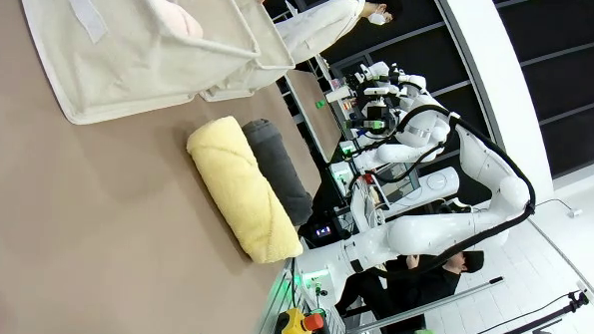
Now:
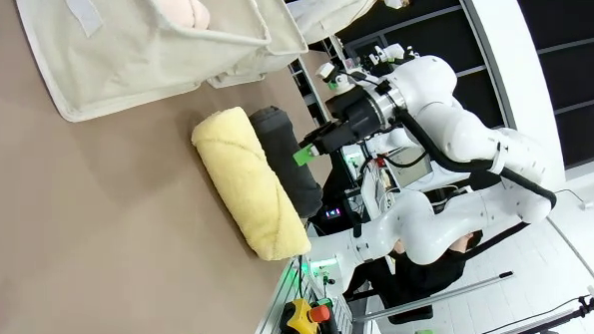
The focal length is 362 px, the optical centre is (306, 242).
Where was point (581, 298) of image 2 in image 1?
[571, 294]
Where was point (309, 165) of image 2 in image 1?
[299, 174]
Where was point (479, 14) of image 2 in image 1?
[462, 30]
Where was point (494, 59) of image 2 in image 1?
[478, 73]
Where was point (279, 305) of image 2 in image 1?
[272, 315]
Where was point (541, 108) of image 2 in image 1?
[526, 119]
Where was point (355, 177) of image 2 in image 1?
[344, 194]
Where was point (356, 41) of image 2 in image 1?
[342, 61]
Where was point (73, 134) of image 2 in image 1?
[77, 136]
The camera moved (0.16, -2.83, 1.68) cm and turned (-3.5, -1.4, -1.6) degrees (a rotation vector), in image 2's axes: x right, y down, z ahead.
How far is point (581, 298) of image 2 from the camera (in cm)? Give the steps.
Same point in image 1: (571, 294)
Lens distortion: too large to triangulate
Estimated depth ≈ 60.0 cm
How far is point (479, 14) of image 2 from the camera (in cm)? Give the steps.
Same point in image 1: (462, 30)
Lens distortion: too large to triangulate
Estimated depth ≈ 319.9 cm
